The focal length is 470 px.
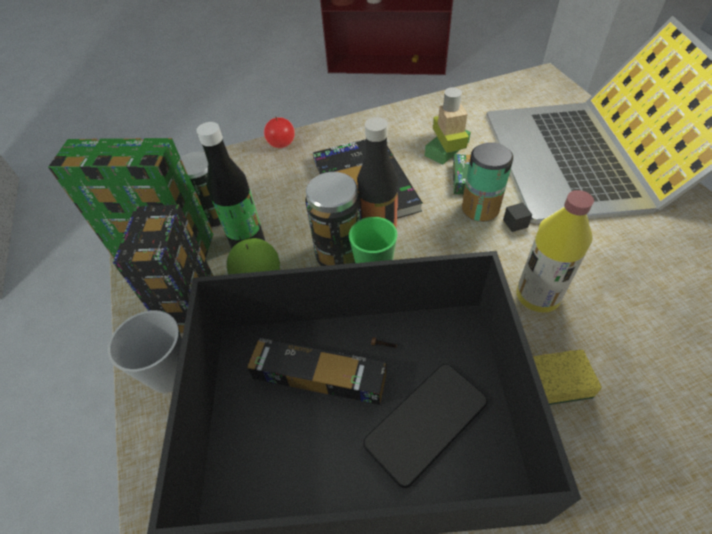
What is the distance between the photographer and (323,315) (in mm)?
695

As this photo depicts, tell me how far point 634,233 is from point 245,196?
0.634m

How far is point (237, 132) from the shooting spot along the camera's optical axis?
2156mm

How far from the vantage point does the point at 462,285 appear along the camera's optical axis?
66.0cm

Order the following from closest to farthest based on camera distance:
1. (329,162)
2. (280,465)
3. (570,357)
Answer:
(280,465) → (570,357) → (329,162)

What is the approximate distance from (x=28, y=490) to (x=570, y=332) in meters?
1.376

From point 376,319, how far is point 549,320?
25.1 centimetres

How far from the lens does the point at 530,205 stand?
0.814 metres

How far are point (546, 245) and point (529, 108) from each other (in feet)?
1.682

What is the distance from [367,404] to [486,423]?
0.502 feet

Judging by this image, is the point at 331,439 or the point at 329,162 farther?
the point at 329,162

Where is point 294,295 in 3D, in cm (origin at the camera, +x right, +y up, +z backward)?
(-8.6, -4.0, -65.1)

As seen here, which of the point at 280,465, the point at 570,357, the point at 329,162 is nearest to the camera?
the point at 280,465

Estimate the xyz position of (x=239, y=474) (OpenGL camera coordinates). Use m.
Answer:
(-0.141, -0.253, -0.571)

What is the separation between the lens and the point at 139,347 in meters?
0.639

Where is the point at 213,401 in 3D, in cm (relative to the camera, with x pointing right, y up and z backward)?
(-19.1, -18.1, -62.9)

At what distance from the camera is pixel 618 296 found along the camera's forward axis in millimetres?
703

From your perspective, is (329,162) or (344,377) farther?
(329,162)

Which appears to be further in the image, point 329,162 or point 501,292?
point 329,162

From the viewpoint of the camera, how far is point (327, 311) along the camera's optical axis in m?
0.689

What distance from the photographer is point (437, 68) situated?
2393 millimetres

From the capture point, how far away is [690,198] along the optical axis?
0.820 meters

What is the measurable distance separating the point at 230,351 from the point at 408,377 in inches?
10.08
